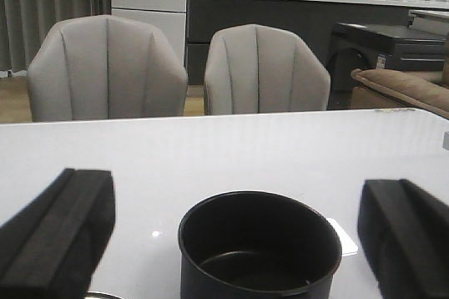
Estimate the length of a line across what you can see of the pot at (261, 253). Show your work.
True size ~ 15.2 cm
Opposite edges: (182, 258), (340, 258)
Size in pixels = 340 - 182 = 158 px
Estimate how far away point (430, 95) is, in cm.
167.0
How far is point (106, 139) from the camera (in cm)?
83.3
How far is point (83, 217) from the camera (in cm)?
8.6
